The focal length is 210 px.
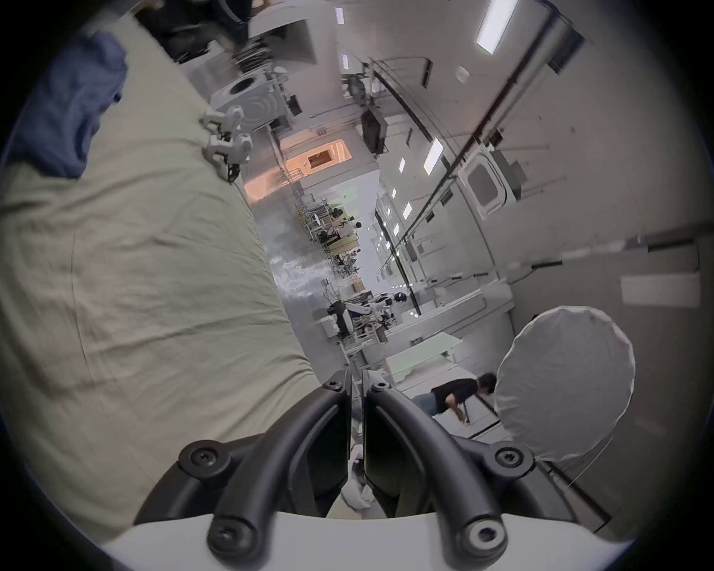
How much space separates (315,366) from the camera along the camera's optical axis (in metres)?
2.323

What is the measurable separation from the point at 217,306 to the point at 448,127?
5.353 meters

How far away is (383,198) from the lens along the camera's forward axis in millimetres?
7796

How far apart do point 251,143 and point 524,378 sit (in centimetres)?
170.9

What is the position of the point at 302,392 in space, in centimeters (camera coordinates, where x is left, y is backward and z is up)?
(19.6, -68.0, -37.9)

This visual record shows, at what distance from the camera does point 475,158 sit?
2643 mm

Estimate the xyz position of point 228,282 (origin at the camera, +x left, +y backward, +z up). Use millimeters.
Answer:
(367, -533, 10)

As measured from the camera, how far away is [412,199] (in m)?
7.109

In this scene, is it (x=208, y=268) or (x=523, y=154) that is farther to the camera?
(x=523, y=154)

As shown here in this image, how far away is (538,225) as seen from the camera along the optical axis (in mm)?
3188

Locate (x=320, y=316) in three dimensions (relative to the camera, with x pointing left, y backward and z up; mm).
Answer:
(629, -3616, -537)

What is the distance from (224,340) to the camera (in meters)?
0.425

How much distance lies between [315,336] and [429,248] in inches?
247.64

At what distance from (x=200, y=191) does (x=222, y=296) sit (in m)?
0.350

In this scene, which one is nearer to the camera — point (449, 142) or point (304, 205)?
point (449, 142)

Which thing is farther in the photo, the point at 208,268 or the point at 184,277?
the point at 208,268

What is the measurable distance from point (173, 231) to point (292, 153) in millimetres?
7738

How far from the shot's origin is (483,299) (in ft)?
18.946

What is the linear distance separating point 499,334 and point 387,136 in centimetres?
780.4

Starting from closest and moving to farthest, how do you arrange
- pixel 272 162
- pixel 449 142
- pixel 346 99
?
pixel 449 142 → pixel 272 162 → pixel 346 99

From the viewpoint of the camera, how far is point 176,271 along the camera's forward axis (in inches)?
13.33

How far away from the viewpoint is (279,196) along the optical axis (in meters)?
4.196

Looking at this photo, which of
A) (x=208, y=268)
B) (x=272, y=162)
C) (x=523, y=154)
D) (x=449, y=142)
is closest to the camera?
(x=208, y=268)
